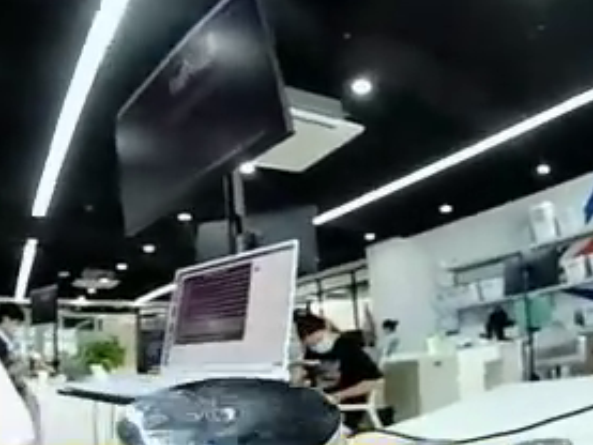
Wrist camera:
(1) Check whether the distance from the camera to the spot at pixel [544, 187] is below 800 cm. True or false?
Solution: true
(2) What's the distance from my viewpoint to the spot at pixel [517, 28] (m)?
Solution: about 2.953 m
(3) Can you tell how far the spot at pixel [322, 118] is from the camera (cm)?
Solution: about 323.2 cm
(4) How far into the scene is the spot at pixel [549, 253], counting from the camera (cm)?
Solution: about 343.1 cm
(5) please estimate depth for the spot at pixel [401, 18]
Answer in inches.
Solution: about 114.3 in
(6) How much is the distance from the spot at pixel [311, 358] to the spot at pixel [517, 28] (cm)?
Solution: about 281.7 cm
